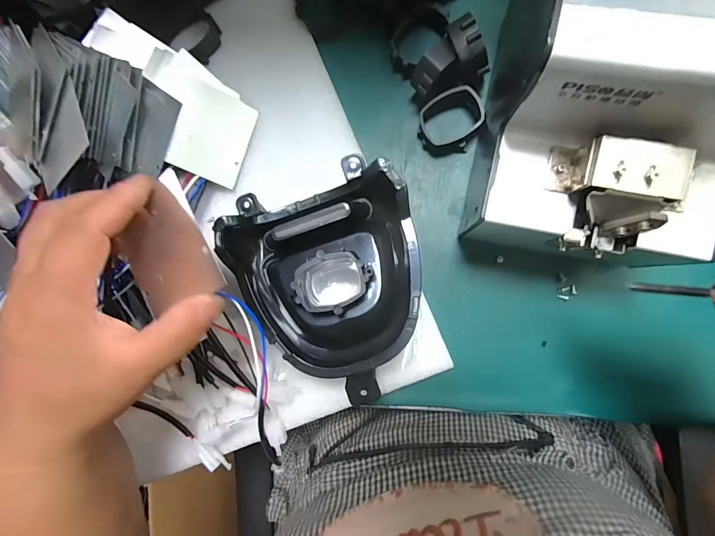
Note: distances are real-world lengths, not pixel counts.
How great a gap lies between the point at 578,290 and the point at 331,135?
22.9cm

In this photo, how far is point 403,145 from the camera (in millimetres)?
304

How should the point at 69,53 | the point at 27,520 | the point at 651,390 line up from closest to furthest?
the point at 27,520
the point at 69,53
the point at 651,390

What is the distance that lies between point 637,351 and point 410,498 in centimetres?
19.4

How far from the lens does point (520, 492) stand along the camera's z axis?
0.212m

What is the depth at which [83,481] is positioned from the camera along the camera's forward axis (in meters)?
0.205

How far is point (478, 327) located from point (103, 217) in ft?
0.844

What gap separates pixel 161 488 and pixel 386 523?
1.867 feet

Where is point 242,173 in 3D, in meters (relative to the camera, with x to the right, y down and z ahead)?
(-0.095, -0.078, 0.304)

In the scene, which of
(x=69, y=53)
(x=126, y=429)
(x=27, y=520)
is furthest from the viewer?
(x=126, y=429)

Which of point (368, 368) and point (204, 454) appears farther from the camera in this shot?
point (204, 454)

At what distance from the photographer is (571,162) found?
21.0cm

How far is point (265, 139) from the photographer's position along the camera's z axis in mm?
307

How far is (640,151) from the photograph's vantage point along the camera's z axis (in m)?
0.184

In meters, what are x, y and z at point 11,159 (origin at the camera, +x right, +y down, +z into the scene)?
(-0.244, -0.076, 0.256)

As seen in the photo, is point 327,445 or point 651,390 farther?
point 327,445

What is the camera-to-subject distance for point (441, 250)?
0.298m

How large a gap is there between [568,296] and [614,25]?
0.186 meters

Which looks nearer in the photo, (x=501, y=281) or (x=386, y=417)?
(x=501, y=281)

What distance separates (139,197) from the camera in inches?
7.77

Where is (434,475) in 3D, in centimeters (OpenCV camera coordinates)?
(5.2, 14.0, 24.6)

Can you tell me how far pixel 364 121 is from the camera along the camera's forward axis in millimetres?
304

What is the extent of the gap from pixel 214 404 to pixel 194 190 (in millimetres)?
170
